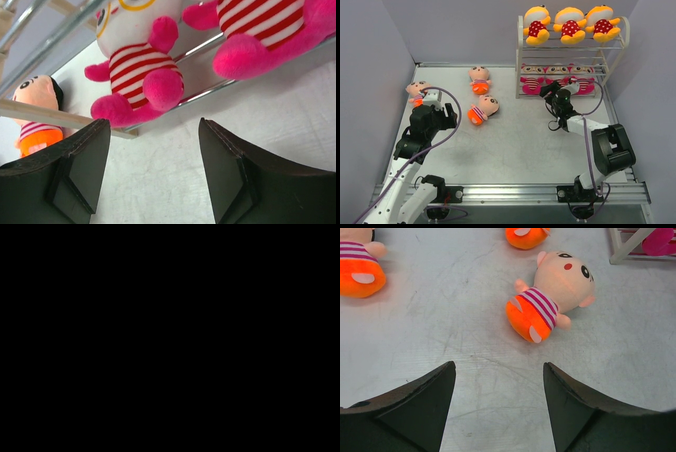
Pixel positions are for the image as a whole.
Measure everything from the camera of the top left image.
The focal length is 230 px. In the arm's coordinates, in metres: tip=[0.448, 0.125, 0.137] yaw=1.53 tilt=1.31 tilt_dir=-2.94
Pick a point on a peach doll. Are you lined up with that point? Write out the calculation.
Peach doll: pixel (38, 93)
Where the gripper would land if lowered vertically: (232, 142)
Offset right in the image: about -0.334 m
Offset up in the image: about 0.110 m
Image right, in the arm's axes = (cos(yaw), sin(yaw)) = (cos(1.53), sin(1.53)) = (0.041, 0.999)
Image up, in the arm's axes = (-sin(yaw), cos(yaw)) = (-0.999, 0.041)
Move = offset right * image right + offset up * image up = -0.334 * (0.041, 0.999) + 0.110 * (-0.999, 0.041) = (-0.124, -0.329) m
New position = tip + move = (0.448, 0.125) + (-0.124, -0.329) = (0.324, -0.204) m
Distance to move = sqrt((-0.124)^2 + (-0.329)^2) = 0.352 m
Lined up (within 0.02 m)? 0.352 >= 0.02, so no
